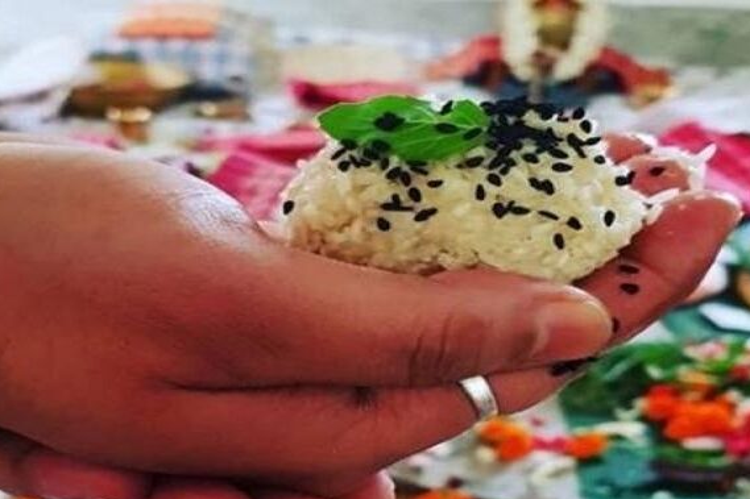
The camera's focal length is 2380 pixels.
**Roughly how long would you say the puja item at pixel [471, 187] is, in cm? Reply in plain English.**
Best guess, 9.0 cm.

